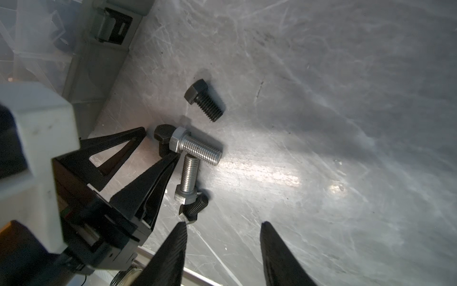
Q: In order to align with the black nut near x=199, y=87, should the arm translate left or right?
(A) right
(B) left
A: (B)
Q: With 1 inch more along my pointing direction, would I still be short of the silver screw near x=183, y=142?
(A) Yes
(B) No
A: (A)
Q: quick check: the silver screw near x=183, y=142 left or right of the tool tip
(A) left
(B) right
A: (A)
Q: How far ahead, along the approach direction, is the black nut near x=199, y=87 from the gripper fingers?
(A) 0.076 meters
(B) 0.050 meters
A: (A)
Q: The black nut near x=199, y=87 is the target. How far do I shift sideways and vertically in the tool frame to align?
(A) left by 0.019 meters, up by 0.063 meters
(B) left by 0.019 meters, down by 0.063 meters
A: (A)
